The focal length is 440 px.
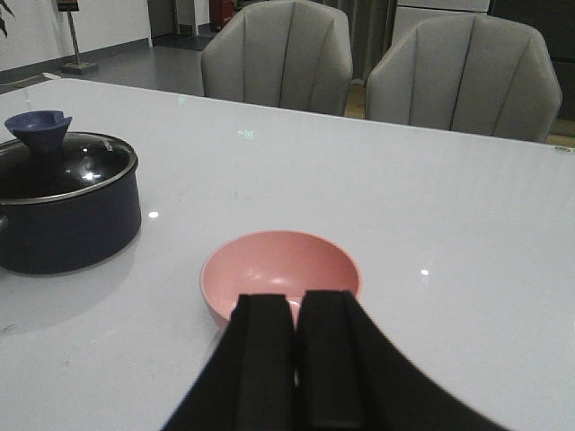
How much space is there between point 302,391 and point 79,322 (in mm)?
367

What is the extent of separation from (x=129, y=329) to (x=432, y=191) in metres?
0.444

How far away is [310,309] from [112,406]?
0.283 meters

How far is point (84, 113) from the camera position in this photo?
87.4 cm

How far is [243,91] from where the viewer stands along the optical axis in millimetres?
1424

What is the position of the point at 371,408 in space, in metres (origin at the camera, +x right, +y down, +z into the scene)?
(0.014, 0.033, 0.072)

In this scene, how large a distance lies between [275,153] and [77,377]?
18.52 inches

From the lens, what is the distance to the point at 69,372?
34.5cm

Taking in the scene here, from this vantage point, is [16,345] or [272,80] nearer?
[16,345]

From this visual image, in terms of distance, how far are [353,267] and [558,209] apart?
1.261ft

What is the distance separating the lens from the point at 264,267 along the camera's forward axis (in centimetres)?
42.3

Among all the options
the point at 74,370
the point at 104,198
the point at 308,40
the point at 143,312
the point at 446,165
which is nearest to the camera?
the point at 74,370

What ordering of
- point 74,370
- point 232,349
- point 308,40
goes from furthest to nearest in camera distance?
point 308,40 > point 74,370 > point 232,349

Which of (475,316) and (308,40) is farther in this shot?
(308,40)

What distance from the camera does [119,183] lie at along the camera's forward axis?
440 mm

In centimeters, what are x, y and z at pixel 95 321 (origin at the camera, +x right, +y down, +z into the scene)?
(-16.6, 10.3, 39.1)

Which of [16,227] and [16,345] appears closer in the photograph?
[16,345]

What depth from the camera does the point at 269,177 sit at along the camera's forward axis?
0.655m

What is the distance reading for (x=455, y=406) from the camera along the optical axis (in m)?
0.070

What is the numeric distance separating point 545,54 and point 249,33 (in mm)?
817

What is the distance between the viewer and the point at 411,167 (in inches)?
27.78

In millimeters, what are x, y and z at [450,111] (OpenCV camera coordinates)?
(463, -261, 1245)

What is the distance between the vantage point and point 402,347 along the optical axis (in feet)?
1.241
